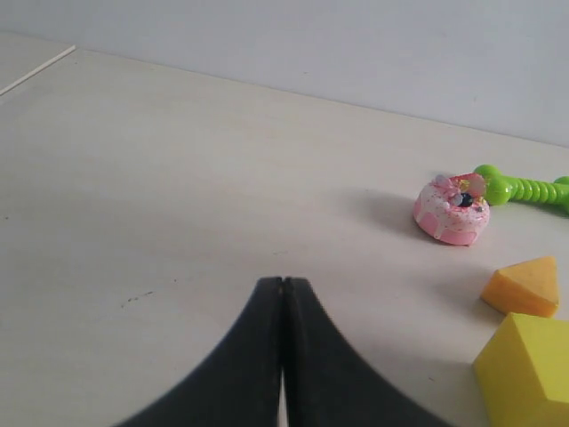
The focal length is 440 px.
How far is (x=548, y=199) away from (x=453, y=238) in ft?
0.525

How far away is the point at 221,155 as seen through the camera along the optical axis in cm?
49.5

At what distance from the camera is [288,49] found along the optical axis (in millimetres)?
642

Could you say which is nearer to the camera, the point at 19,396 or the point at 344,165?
the point at 19,396

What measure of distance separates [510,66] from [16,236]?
0.629 m

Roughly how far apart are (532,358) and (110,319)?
10.32 inches

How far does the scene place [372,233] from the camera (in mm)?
416

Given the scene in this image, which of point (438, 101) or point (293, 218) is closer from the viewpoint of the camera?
point (293, 218)

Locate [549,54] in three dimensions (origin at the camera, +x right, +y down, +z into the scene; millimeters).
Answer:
(361, -188, 598)

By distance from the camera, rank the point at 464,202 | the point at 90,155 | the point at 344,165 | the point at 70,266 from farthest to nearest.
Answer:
the point at 344,165 > the point at 90,155 > the point at 464,202 > the point at 70,266

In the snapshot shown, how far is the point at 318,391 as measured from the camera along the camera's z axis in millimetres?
67

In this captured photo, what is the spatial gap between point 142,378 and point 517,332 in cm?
22.8

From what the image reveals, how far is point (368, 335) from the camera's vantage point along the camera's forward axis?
0.318 m

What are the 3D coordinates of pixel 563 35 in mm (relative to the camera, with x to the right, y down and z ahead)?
(367, -208, 578)

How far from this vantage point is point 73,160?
444 mm

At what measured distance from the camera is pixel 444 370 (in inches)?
11.79

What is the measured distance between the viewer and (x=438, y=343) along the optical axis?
1.046ft

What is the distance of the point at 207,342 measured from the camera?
0.298 metres

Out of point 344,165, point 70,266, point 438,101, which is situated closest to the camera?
point 70,266

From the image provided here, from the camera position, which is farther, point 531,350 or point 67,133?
point 67,133

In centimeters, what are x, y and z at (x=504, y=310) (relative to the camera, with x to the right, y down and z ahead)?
(17.6, 9.2, 35.1)

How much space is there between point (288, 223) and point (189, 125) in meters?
0.207

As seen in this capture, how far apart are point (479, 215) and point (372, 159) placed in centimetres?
16.8
